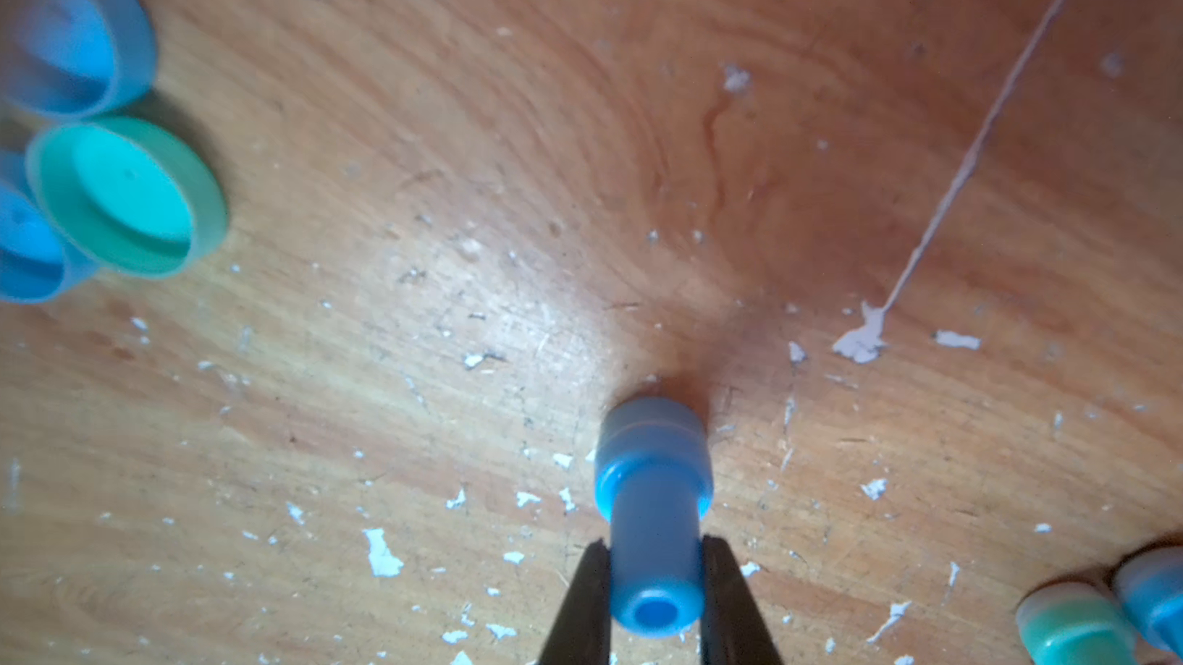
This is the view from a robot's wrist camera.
estimated width of the blue stamp @ (651, 468) (inches): 0.8
the blue stamp @ (651, 468)/the green stamp @ (1093, 651) closer to camera: blue stamp
the blue stamp @ (651, 468) / the green stamp @ (1093, 651) distance (inches): 5.3
